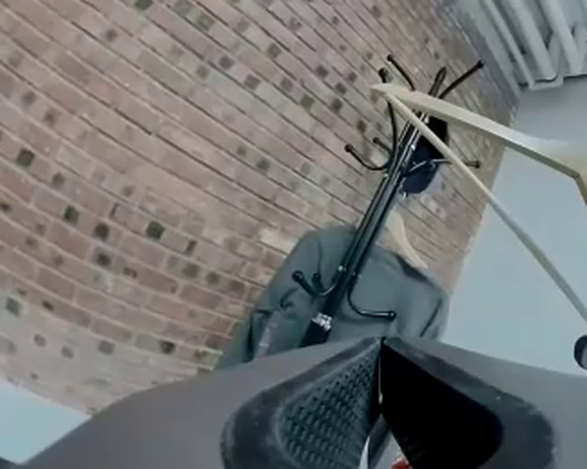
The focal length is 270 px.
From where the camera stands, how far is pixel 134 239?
71.1 centimetres

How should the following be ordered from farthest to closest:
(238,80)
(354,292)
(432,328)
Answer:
1. (238,80)
2. (354,292)
3. (432,328)

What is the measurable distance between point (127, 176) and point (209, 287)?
36.2 cm

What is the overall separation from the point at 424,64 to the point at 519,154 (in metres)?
0.857

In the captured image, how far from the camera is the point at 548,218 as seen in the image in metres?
0.974

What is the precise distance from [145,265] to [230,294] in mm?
248

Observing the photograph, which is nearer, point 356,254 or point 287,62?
point 356,254

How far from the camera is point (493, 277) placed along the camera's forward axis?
1143mm

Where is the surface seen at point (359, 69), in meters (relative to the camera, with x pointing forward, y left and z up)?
(0.833, -0.204, 0.577)

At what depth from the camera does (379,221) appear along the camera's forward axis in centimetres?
62.1

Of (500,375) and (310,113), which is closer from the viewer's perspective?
(500,375)

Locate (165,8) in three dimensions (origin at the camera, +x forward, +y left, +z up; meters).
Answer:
(0.595, 0.380, 0.571)

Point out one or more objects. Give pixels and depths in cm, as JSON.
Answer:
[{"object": "rack", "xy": [381, 218], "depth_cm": 62.0}]

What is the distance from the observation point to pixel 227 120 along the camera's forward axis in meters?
0.731

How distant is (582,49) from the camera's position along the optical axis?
740mm

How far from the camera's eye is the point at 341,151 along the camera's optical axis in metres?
0.878

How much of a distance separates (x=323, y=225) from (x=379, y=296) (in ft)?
1.156

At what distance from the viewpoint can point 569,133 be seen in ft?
3.104
